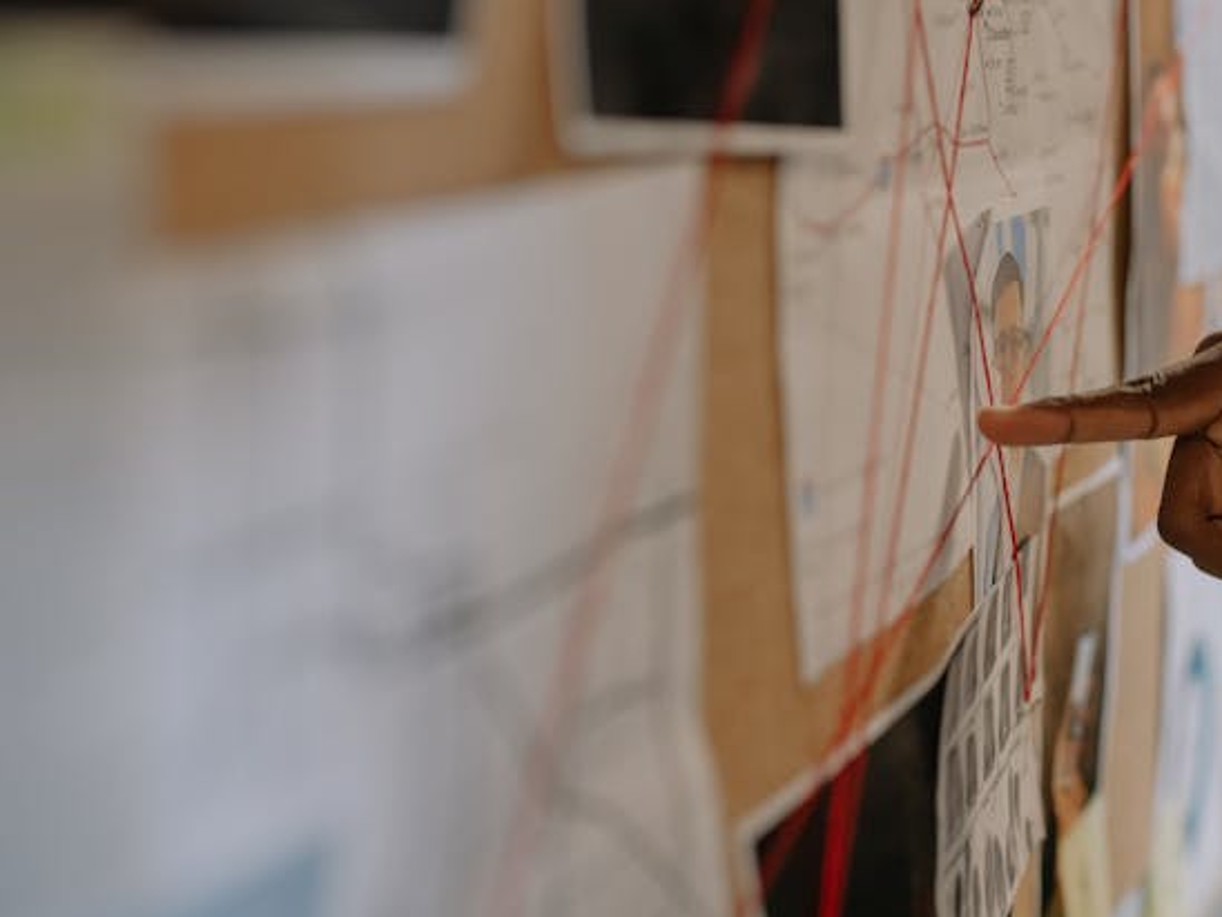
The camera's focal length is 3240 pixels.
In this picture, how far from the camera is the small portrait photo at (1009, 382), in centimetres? The depth is 115.0 cm.
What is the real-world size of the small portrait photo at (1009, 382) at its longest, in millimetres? Roughly 136 mm at its longest.
